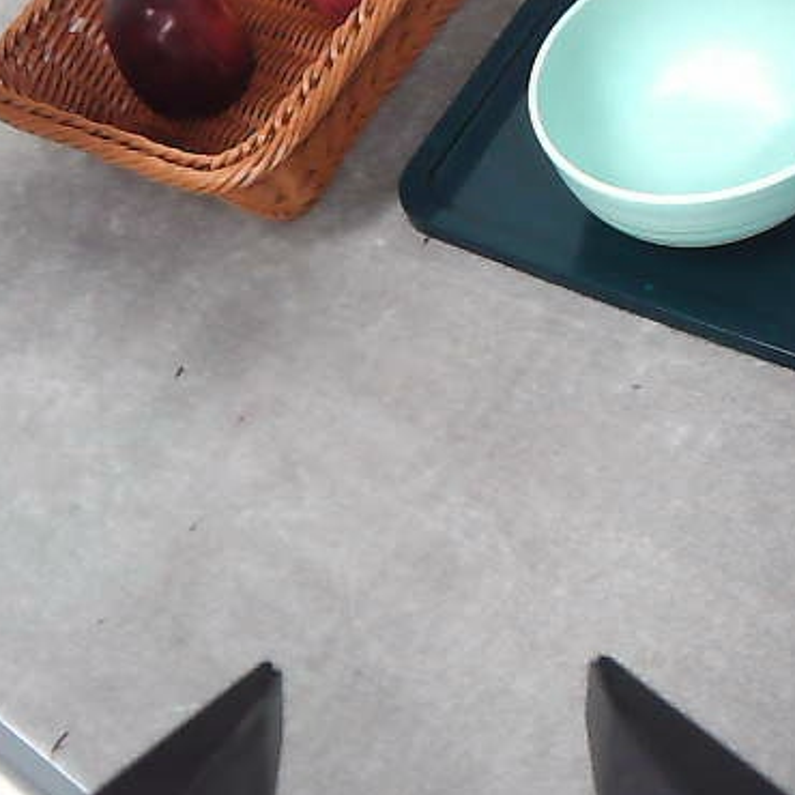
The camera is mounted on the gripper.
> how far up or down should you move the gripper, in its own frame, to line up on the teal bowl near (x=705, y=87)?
Move 70 mm up.
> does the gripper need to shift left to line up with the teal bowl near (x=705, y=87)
No
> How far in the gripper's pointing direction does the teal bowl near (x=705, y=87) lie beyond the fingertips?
Still 312 mm.
